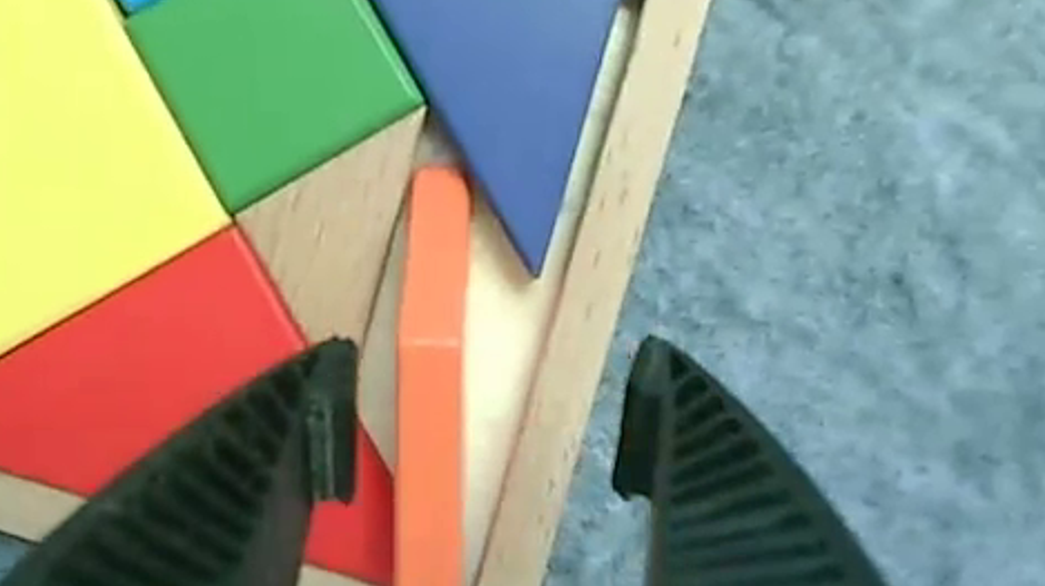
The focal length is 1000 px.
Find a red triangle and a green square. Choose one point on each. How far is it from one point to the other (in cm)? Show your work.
Red triangle: at (112, 373), depth ≈ 16.3 cm
Green square: at (275, 61), depth ≈ 16.0 cm
Difference across the image ≈ 5.7 cm
Depth difference = 16.3 - 16.0 = 0.3 cm
Straight-line distance = √(difference across the image² + depth difference²) = √(5.7² + 0.3²) = 5.7 cm
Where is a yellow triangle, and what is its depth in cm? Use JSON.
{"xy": [43, 161], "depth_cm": 16.5}
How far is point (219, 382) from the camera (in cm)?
16.1
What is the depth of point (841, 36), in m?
0.158
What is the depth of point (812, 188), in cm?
15.9
